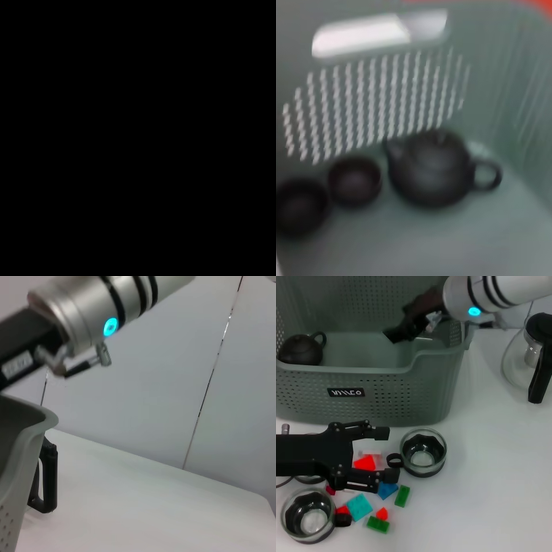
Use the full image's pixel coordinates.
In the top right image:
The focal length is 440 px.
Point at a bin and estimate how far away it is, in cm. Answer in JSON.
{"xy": [543, 127], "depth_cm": 39.7}
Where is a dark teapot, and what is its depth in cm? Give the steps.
Position in the image: (438, 167)
Edge pixels: (433, 129), (452, 203)
Size in the image = sqrt((452 - 433)^2 + (203 - 129)^2) = 76 px
Physical size ≈ 6.8 cm
Depth = focal length * physical size / size in the image = 440 * 6.8 / 76 = 39.4 cm
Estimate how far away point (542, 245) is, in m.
0.396
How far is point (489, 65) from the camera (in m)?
0.406
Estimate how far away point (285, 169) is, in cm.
36.7
